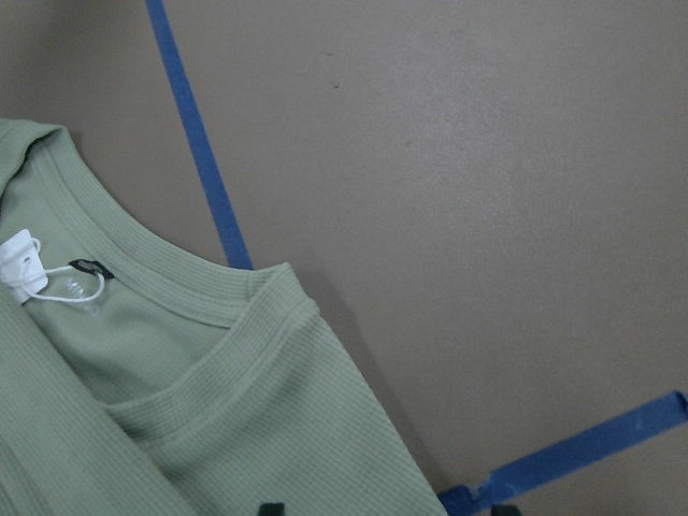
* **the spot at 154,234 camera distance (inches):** 9.3
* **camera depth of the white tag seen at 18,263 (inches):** 9.8
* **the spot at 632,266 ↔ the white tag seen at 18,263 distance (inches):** 10.9
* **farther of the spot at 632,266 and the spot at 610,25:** spot at 610,25
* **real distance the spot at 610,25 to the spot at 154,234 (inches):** 9.1
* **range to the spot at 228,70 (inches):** 10.4
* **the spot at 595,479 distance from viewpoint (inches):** 6.4
